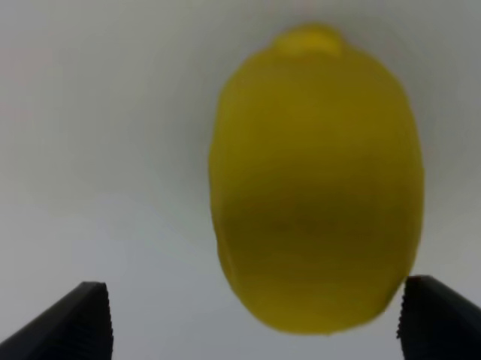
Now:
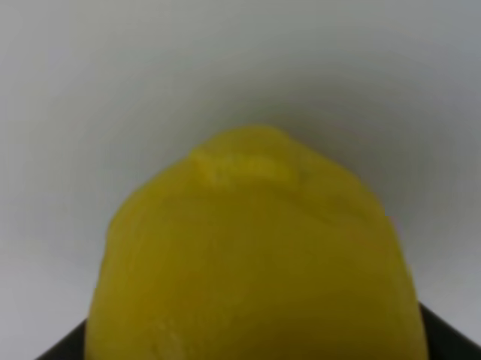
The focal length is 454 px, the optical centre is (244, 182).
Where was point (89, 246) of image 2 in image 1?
[167, 178]
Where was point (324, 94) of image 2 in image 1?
[349, 39]
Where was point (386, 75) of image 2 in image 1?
[397, 19]
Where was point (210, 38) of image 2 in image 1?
[259, 0]
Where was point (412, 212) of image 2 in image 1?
[426, 135]
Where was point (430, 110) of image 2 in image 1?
[434, 46]
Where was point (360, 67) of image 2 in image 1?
[376, 15]
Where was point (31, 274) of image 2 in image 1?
[121, 205]
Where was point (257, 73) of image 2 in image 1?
[296, 24]
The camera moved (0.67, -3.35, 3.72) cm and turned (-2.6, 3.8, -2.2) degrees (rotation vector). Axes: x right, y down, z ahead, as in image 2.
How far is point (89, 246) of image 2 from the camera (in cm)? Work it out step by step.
Same point in image 1: (167, 178)
Lens distortion: small
Corrected for the turn = (167, 178) rotated by (2.6, -3.8, 2.2) degrees = (136, 154)
Disparity in y = 154 - 246 = -92 px
Pixels from centre = 154 - 182 = -28 px
Depth = (focal length × move down - pixels from centre × move ahead) / disparity = (454 × (-3.35) - (-28) × 3.72) / (-92) = (-1520.9 - (-104.16)) / (-92) = -1416.74 / (-92) = 15.4 cm
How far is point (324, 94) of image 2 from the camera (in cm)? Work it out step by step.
Same point in image 1: (349, 39)
Lens distortion: small
Corrected for the turn = (349, 39) rotated by (2.6, -3.8, 2.2) degrees = (325, 22)
Disparity in y = 22 - 94 = -72 px
Pixels from centre = 22 - 182 = -160 px
Depth = (focal length × move down - pixels from centre × move ahead) / disparity = (454 × (-3.35) - (-160) × 3.72) / (-72) = (-1520.9 - (-595.2)) / (-72) = -925.7 / (-72) = 12.9 cm
